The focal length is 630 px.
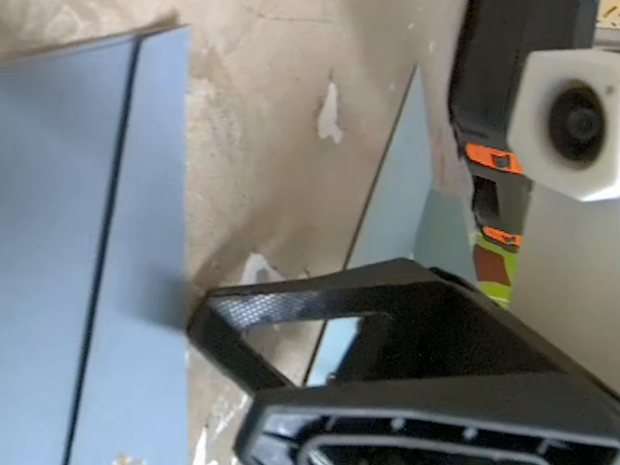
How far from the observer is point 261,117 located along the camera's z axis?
0.190 metres

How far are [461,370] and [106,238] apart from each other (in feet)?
0.372

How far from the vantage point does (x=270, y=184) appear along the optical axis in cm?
20.6

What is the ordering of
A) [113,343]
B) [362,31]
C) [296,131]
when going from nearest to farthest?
[113,343] < [296,131] < [362,31]

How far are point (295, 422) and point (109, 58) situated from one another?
81 millimetres

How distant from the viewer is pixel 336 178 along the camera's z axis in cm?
26.7

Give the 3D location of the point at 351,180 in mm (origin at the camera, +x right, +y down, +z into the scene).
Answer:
(16, -23, 289)

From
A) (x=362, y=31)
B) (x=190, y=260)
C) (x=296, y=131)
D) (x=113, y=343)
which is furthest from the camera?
(x=362, y=31)

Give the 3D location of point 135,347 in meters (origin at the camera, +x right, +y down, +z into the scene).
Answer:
(-0.043, 0.026, 0.149)

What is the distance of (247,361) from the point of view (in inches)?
7.08

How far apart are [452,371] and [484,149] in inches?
12.38

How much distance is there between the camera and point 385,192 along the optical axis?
0.341 metres

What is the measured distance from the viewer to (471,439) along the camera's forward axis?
0.149m

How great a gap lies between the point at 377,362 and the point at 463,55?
30.6 cm

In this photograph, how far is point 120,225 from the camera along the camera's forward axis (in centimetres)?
13.3

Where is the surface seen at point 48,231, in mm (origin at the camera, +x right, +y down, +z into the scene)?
(-50, 0, 112)

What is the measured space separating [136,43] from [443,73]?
333 mm

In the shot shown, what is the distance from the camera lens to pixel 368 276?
19.8 cm

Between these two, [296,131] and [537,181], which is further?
[296,131]

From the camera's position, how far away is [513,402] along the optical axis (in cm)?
15.4

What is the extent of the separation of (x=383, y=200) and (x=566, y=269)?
0.154 m
